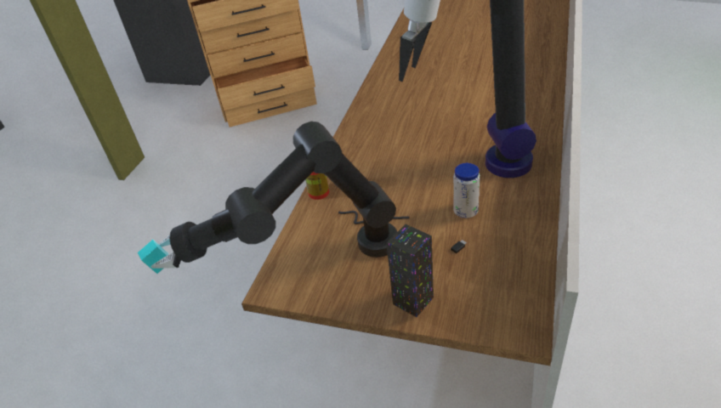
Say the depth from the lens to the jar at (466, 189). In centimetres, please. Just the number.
142

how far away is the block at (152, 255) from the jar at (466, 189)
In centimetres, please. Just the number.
75

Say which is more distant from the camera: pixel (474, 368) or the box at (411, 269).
pixel (474, 368)

